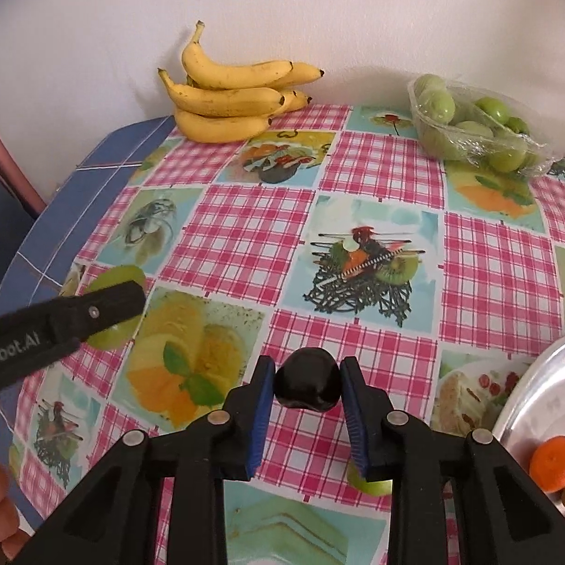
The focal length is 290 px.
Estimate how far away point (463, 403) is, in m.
0.159
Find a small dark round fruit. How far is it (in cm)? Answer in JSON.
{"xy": [307, 381], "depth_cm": 10.6}
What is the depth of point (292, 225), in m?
0.248
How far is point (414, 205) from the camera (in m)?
0.239
